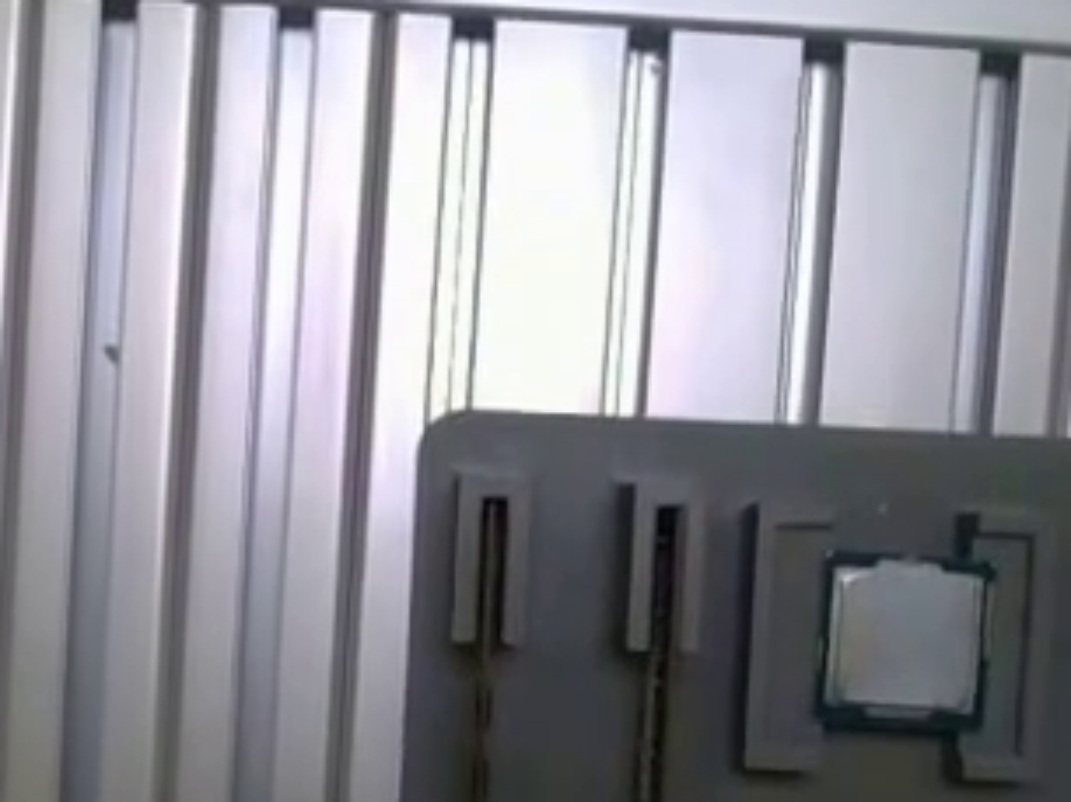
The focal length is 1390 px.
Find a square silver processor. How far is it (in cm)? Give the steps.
Position in the image: (904, 660)
Edges: (900, 721), (909, 560)
Size in the image = √((909 − 900)² + (721 − 560)²) = 161 px
Actual size ≈ 3.4 cm
Depth = focal length × actual size / size in the image = 1390 × 3.4 / 161 = 29.4 cm
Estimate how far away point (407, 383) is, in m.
0.31
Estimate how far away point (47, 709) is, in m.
0.32
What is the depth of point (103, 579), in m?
0.31
